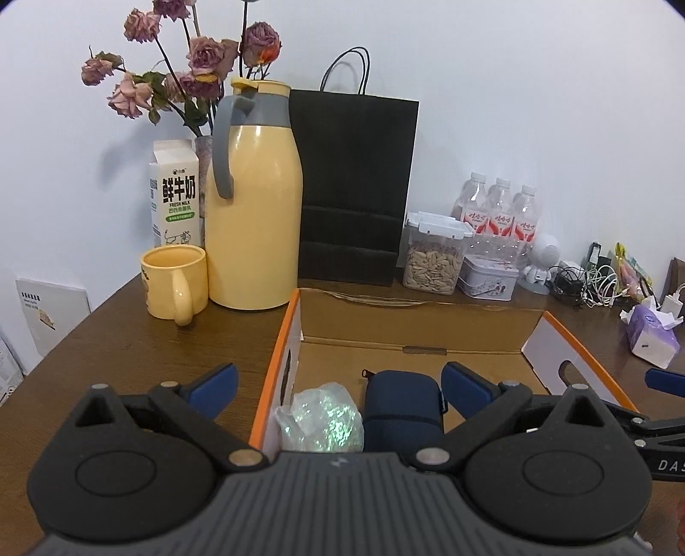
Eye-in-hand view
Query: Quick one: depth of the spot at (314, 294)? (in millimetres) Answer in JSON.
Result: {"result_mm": 353}
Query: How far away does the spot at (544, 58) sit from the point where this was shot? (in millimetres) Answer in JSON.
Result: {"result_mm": 476}
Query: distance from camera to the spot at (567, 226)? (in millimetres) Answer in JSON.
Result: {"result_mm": 639}
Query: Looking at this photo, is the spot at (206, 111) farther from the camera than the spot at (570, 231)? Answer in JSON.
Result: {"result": false}
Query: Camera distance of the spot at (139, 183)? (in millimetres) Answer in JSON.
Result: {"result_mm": 601}
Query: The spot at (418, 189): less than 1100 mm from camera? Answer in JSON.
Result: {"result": true}
